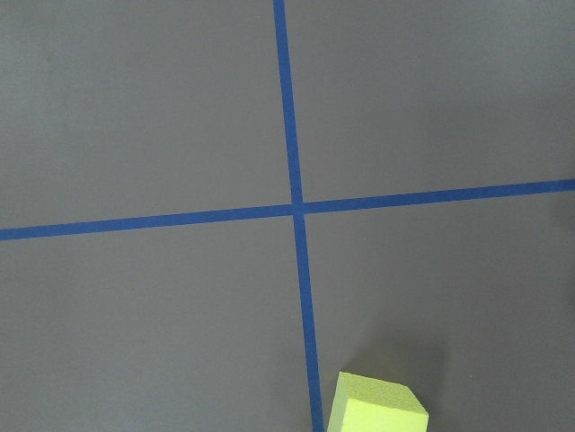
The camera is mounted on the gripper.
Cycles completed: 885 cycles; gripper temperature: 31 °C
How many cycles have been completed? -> 885 cycles
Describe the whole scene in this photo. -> A plain grey surface is divided into four sections by two crossing blue lines. A yellow-green block sits at the bottom edge, partly cut off by the frame. The rest of the surface is mostly bare, with some soft shadows.
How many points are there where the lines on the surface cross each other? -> There is one crossing point.
I'd like to know which is nearer the camera: the yellow block at pixel [377, 406] or pixel [259, 84]. -> the yellow block at pixel [377, 406]
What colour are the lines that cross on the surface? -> Blue
